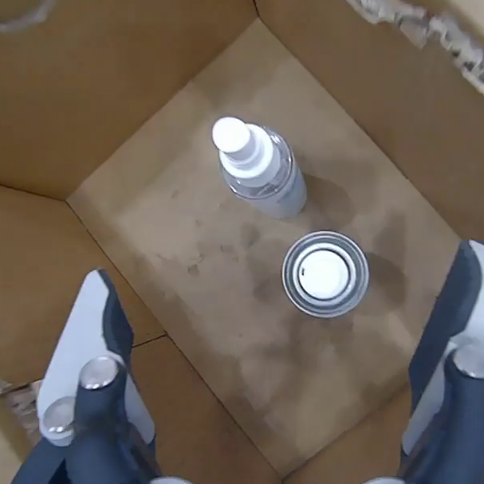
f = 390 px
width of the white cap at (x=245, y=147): 2.5 centimeters.
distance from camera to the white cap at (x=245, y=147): 17.2 centimeters.
